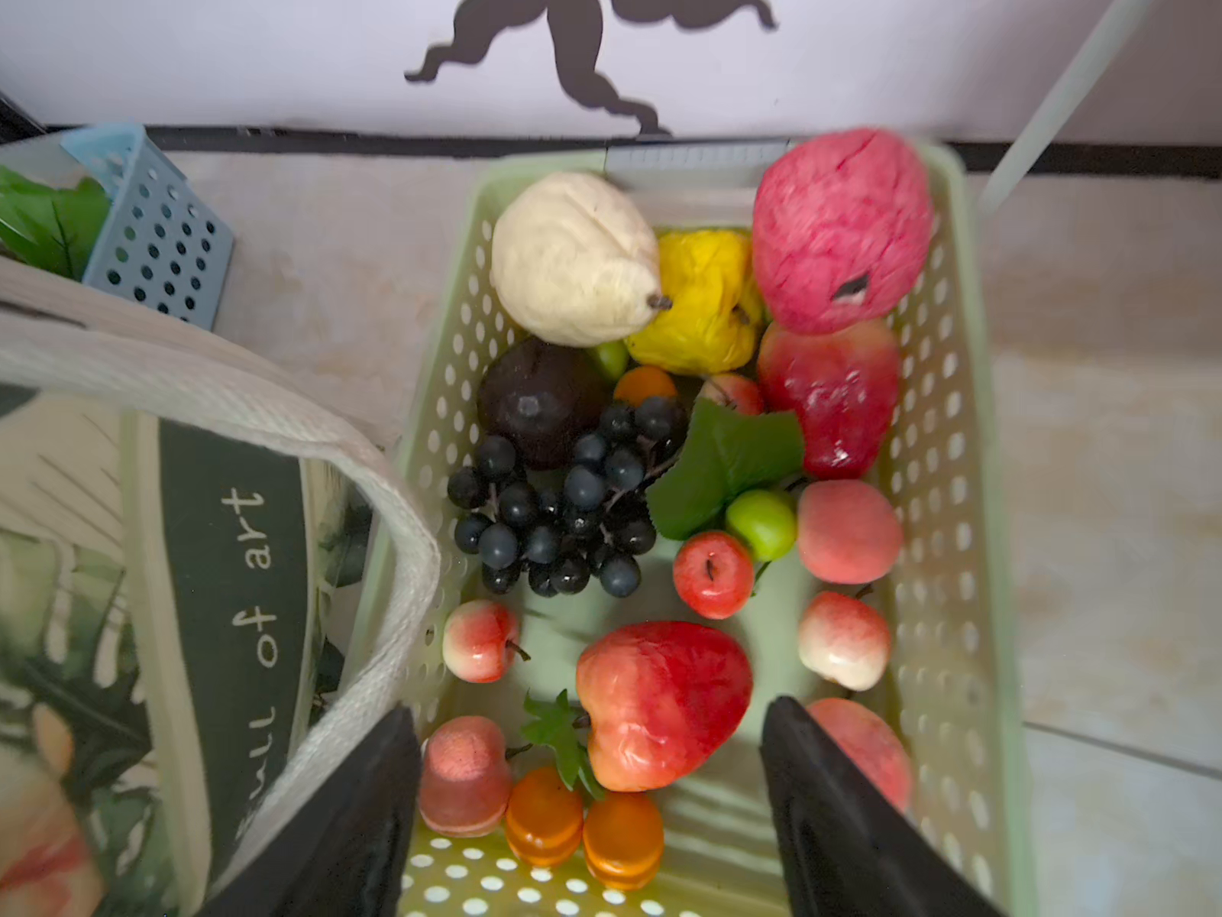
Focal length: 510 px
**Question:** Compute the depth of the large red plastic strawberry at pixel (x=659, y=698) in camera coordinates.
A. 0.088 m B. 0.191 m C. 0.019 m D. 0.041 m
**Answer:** B

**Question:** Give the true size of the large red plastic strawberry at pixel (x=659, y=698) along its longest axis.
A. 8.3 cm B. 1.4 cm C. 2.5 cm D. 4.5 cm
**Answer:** A

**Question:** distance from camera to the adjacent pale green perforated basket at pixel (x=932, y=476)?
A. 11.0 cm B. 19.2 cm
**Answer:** B

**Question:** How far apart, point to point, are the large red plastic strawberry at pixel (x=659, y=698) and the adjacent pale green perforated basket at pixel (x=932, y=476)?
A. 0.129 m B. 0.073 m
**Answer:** A

